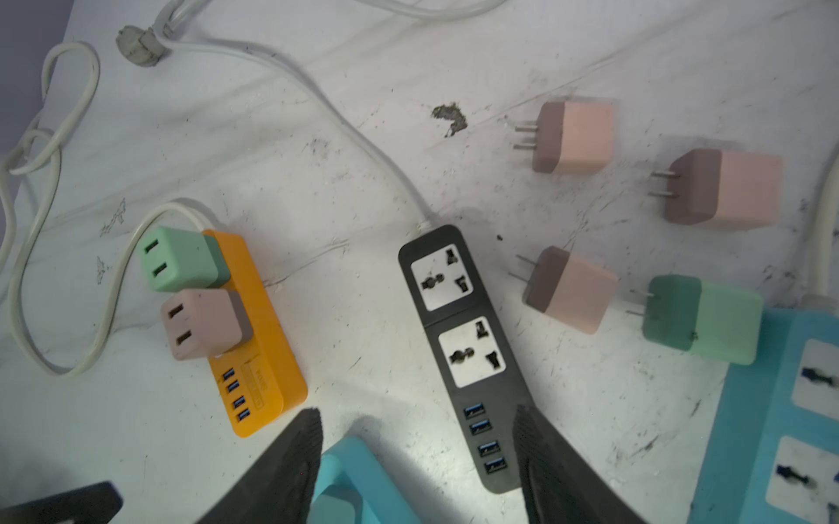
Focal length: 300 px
<question>If the black strip at x=464, y=339 tows the loose green plug at x=704, y=317 behind it, which way is the pair heading in the image, left or right?</question>
<answer>left</answer>
<question>As the camera sees it, on which side, right or left, is the loose green plug at x=704, y=317 free to be touched without a sideways swipe also catching the black strip at x=464, y=339?</question>
<answer>right</answer>
<question>After spinning the image a half circle, would the orange socket strip at x=267, y=363 lie left or right of centre?</question>
<answer>right</answer>
<question>I want to add a text label beside the orange socket strip at x=267, y=363 on its side away from the gripper. Should it go to the left or right of the orange socket strip at x=267, y=363?</question>
<answer>left</answer>
